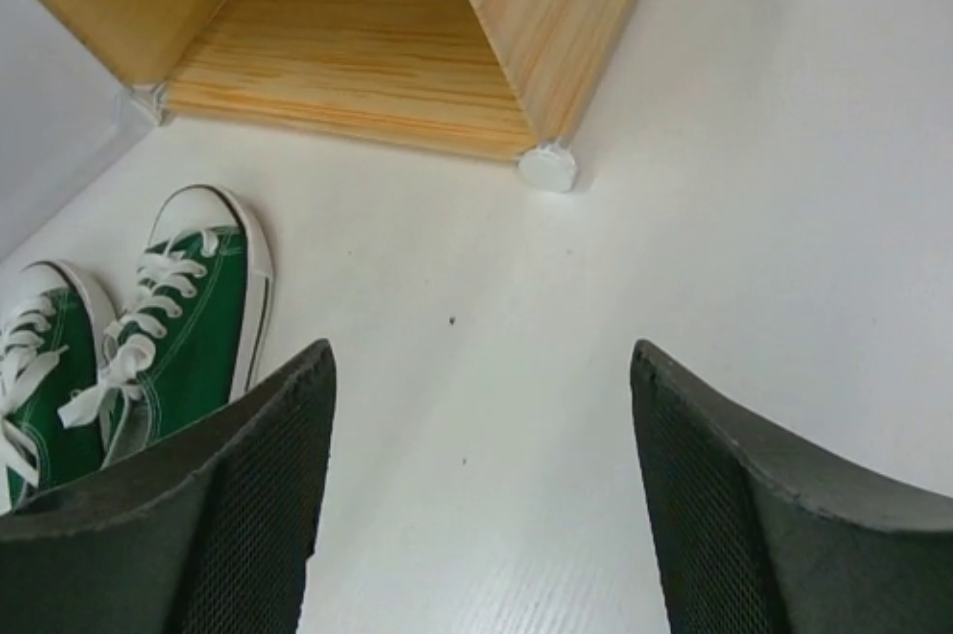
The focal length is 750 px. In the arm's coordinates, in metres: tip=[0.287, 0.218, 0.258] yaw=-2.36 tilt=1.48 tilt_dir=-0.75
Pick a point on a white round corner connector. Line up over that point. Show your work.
White round corner connector: pixel (546, 166)
Going straight down, the gripper lands at: (666, 592)
Offset right in the picture ≈ -0.038 m
Offset up in the picture ≈ 0.246 m
Picture right, in the arm's axes = (cos(yaw), sin(yaw)) = (cos(-2.36), sin(-2.36)) = (-0.710, -0.704)
Picture up, in the arm's axes = (-sin(yaw), cos(yaw)) = (0.704, -0.710)
Move = offset right * picture right + offset up * picture up = -0.038 * (-0.710, -0.704) + 0.246 * (0.704, -0.710) = (0.200, -0.148) m
Goal = tip + move = (0.287, 0.218) + (0.200, -0.148) = (0.487, 0.070) m
Length of the move = sqrt(0.200^2 + (-0.148)^2) = 0.249 m
Lined up before the move (within 0.02 m)? 0.249 >= 0.02, so no
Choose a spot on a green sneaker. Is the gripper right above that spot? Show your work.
Green sneaker: pixel (183, 342)
Going straight down, the gripper lands at: (666, 592)
Offset right in the picture ≈ -0.265 m
Offset up in the picture ≈ 0.150 m
Picture right, in the arm's axes = (cos(yaw), sin(yaw)) = (cos(-2.36), sin(-2.36)) = (-0.710, -0.704)
Picture up, in the arm's axes = (-sin(yaw), cos(yaw)) = (0.704, -0.710)
Move = offset right * picture right + offset up * picture up = -0.265 * (-0.710, -0.704) + 0.150 * (0.704, -0.710) = (0.294, 0.080) m
Goal = tip + move = (0.287, 0.218) + (0.294, 0.080) = (0.581, 0.298) m
Length of the move = sqrt(0.294^2 + 0.080^2) = 0.305 m
Lined up (within 0.02 m)? 0.305 >= 0.02, so no
